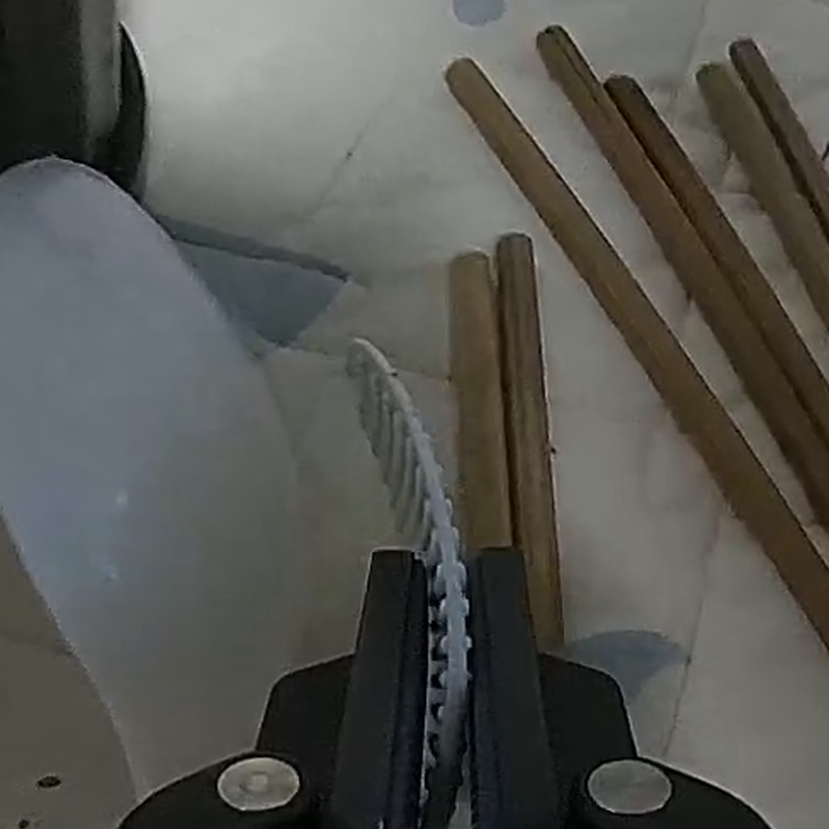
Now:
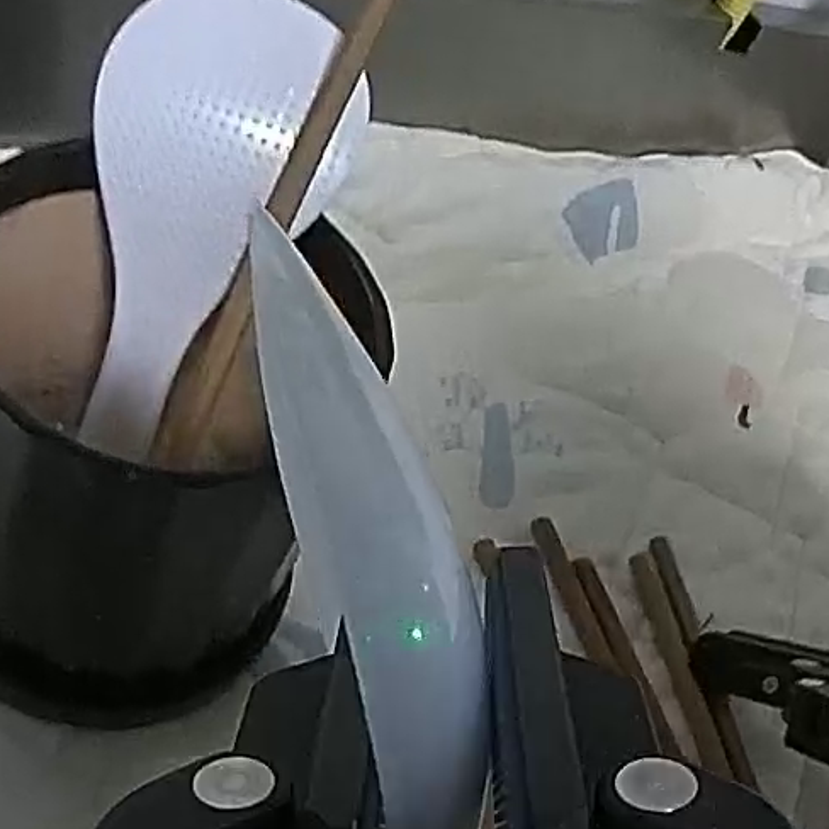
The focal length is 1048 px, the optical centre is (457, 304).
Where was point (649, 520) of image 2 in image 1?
[720, 26]
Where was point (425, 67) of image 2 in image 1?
out of view
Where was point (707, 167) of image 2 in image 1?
out of view
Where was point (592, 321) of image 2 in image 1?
out of view
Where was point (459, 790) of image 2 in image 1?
on the gripper
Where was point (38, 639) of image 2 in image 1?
out of view
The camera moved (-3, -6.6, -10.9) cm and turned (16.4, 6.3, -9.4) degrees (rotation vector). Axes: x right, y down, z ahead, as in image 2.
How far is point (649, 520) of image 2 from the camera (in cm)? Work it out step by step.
In image 1: (720, 26)
Lens distortion: too large to triangulate
Estimated depth ≈ 38.2 cm
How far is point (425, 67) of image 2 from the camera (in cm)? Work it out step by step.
In image 1: out of view, so can't triangulate
Estimated depth ≈ 39.7 cm
